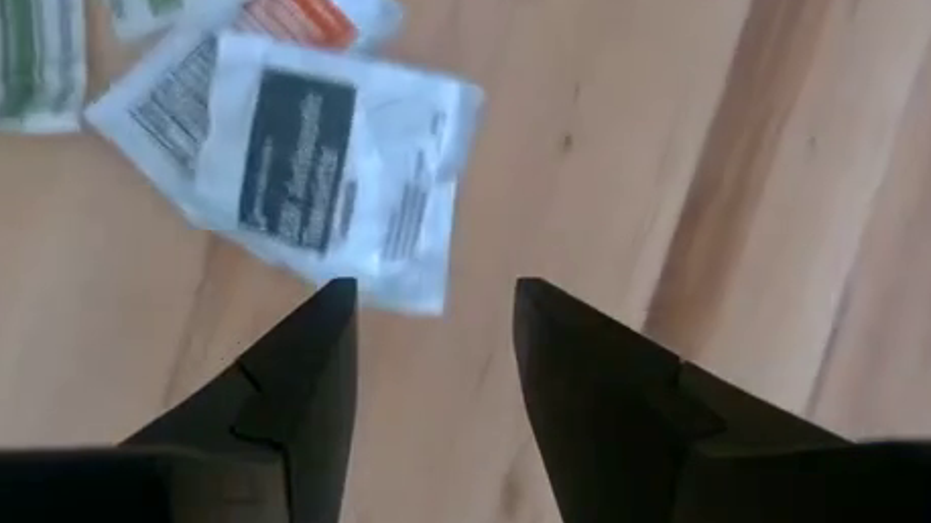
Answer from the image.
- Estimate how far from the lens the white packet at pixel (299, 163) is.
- Roughly 0.142 m
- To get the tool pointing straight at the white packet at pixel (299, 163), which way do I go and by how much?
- Left: 0.028 m, up: 0.011 m
